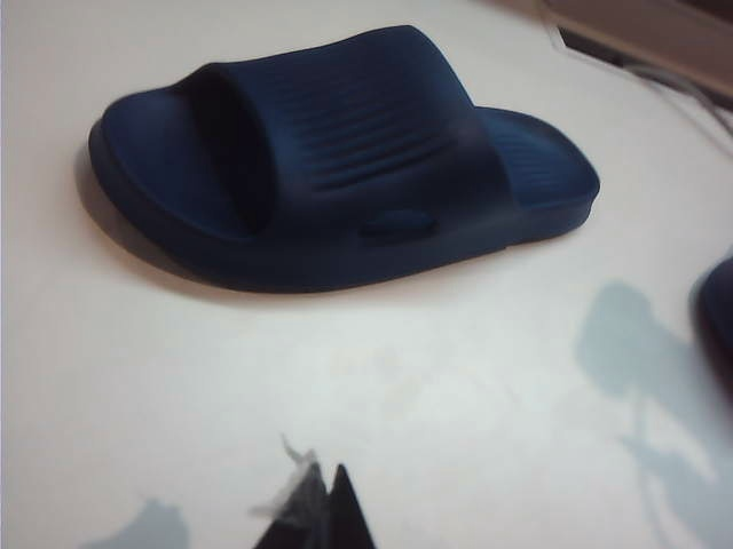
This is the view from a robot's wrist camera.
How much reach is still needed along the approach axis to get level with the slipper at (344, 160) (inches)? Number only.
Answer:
5.3
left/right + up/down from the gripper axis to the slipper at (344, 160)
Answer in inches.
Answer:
0.2 to the left and 0.8 up
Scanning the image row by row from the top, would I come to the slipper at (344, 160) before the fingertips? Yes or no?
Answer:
Yes.
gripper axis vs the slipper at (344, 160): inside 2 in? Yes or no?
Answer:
Yes.
